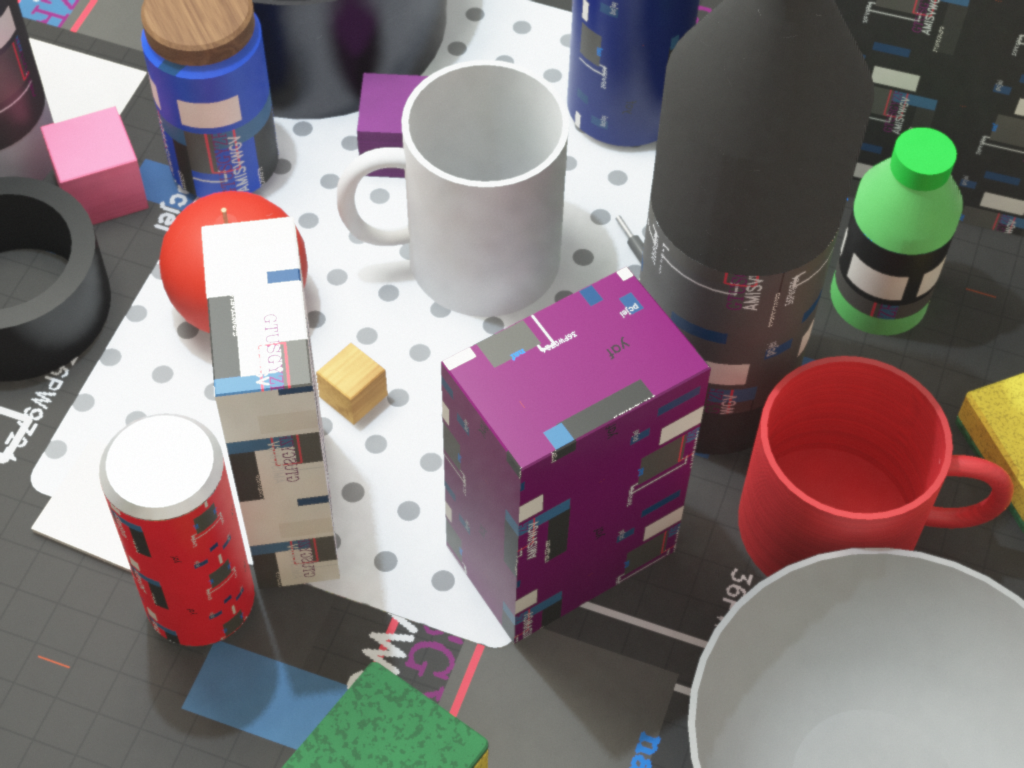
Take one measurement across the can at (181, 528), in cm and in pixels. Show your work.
Real size ≈ 5.0 cm
Endpoints: (122, 544), (236, 515)
Apparent size = √((236 − 122)² + (544 − 515)²) = 118 px
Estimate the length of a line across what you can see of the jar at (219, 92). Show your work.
Real size ≈ 6.0 cm
Endpoints: (155, 102), (268, 86)
Apparent size = √((268 − 155)² + (102 − 86)²) = 114 px
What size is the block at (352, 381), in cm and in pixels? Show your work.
Real size ≈ 3.4 cm
Endpoints: (329, 405), (374, 360)
Apparent size = √((374 − 329)² + (405 − 360)²) = 64 px
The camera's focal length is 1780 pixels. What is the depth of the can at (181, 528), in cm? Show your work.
Depth = focal length × real size ÷ apparent size = 1780 × 5.0 ÷ 118 = 75.4 cm
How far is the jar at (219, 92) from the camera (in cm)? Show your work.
Depth = focal length × real size ÷ apparent size = 1780 × 6.0 ÷ 114 = 93.7 cm
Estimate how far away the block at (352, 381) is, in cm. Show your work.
Depth = focal length × real size ÷ apparent size = 1780 × 3.4 ÷ 64 = 94.6 cm
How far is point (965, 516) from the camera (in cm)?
86.9
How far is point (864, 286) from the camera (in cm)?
93.5
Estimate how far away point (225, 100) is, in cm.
93.2
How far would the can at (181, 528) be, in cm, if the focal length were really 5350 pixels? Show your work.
Depth = focal length × real size ÷ apparent size = 5350 × 5.0 ÷ 118 = 226.7 cm
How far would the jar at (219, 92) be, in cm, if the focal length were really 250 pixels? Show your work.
Depth = focal length × real size ÷ apparent size = 250 × 6.0 ÷ 114 = 13.2 cm
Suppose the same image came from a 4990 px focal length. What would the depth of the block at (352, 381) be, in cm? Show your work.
Depth = focal length × real size ÷ apparent size = 4990 × 3.4 ÷ 64 = 265.1 cm
